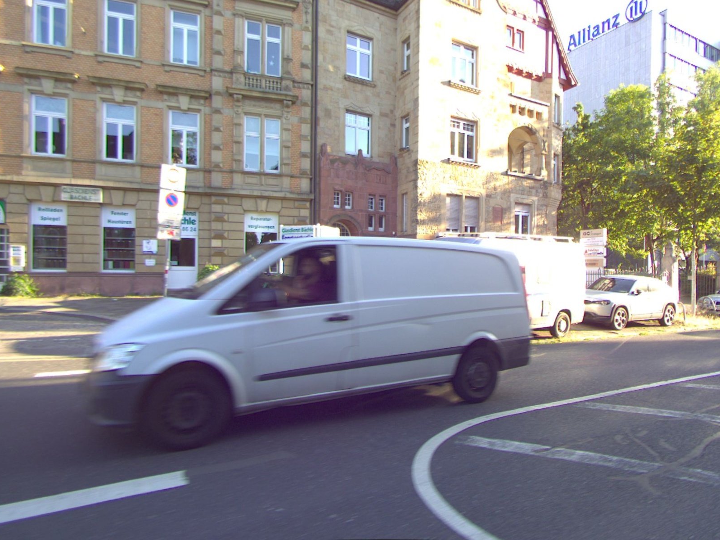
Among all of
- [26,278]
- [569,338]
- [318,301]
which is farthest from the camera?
[26,278]

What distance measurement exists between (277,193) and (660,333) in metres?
14.7

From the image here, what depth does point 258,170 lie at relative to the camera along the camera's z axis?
1887 cm

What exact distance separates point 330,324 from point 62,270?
16.9 meters

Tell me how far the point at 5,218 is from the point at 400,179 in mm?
15471

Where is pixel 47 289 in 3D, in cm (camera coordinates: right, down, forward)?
(-1102, 66, 1643)

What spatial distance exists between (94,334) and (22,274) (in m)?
10.4

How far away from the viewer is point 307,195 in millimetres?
19532

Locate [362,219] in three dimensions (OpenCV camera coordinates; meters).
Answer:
(0.15, -2.25, 20.60)

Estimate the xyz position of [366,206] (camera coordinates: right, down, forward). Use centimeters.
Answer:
(33, -282, 2066)

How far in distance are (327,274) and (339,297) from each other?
1.39 ft

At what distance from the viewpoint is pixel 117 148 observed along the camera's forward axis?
58.8 feet

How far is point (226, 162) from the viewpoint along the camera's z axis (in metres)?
18.6

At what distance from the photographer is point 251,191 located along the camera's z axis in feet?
61.9

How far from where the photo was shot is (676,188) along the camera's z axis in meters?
15.8

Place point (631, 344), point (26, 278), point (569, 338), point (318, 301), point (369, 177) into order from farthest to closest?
point (369, 177)
point (26, 278)
point (569, 338)
point (631, 344)
point (318, 301)

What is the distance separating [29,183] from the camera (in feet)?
56.0

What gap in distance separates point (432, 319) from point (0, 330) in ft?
29.4

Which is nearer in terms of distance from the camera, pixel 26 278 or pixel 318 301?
pixel 318 301

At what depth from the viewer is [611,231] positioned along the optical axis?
30.7 meters

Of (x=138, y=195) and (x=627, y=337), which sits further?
(x=138, y=195)

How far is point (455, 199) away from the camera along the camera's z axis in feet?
69.2

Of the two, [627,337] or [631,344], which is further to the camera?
[627,337]
